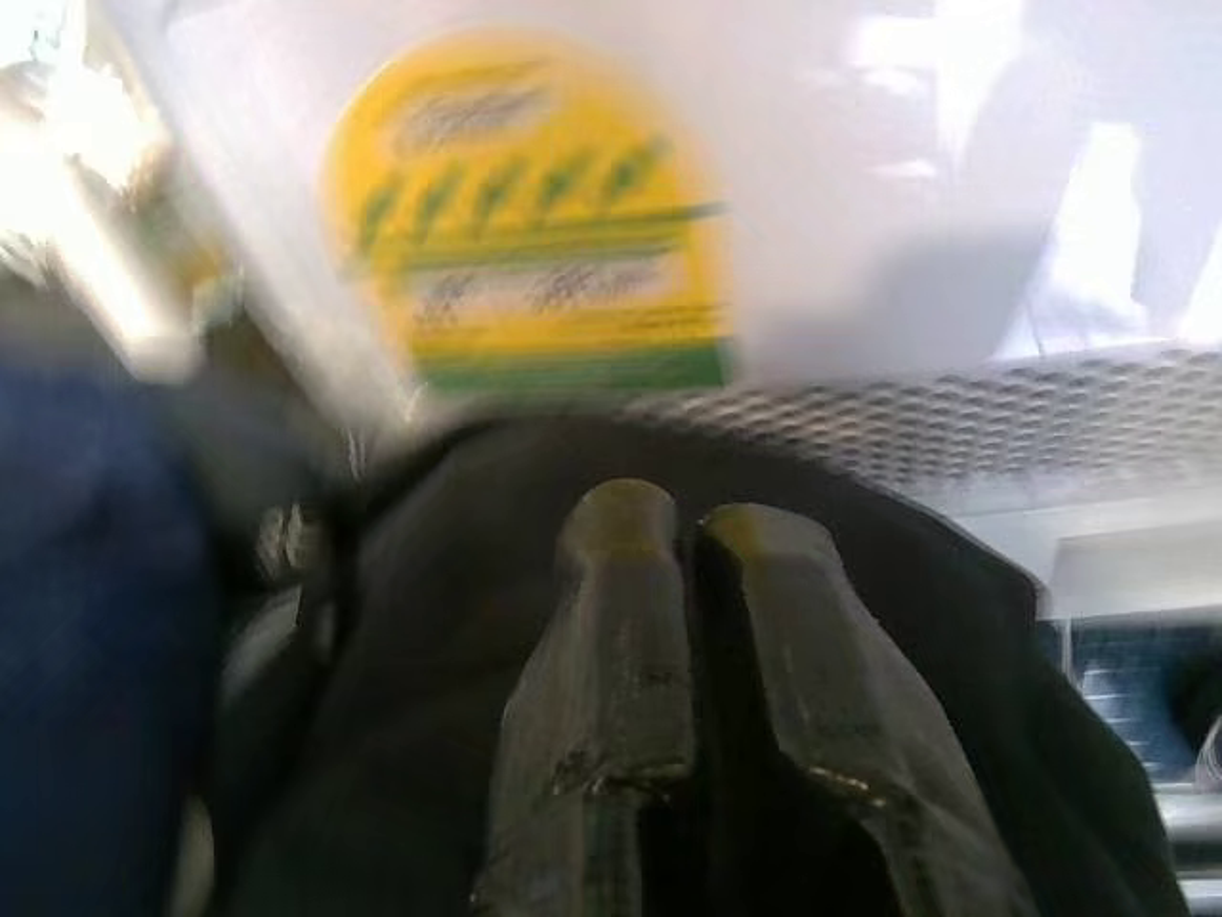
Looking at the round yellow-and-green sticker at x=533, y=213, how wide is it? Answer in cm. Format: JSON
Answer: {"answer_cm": 7.4}
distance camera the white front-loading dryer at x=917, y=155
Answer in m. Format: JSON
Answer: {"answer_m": 0.126}
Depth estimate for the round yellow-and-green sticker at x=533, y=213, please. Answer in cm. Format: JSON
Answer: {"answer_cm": 14.1}
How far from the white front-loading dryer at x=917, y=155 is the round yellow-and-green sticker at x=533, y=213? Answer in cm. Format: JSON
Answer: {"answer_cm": 6.6}
